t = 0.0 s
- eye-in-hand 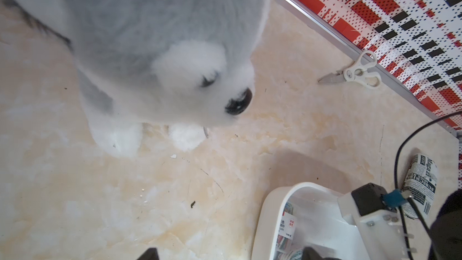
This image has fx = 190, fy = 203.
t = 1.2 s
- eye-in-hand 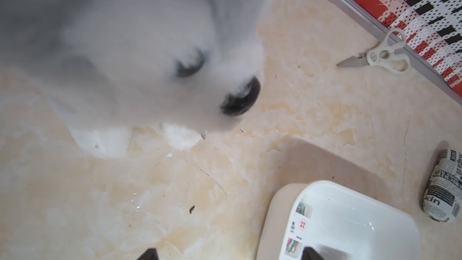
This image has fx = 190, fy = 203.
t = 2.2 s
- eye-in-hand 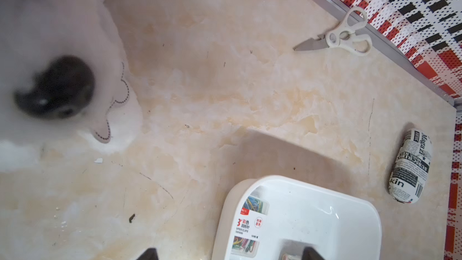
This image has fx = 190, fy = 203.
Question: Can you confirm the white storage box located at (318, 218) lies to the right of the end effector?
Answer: yes

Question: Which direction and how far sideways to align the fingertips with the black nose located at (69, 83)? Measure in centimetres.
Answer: left 4.9

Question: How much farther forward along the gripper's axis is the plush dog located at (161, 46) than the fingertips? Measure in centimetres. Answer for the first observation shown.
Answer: 1.5

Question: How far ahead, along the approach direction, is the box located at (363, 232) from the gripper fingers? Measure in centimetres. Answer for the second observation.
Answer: 16.6

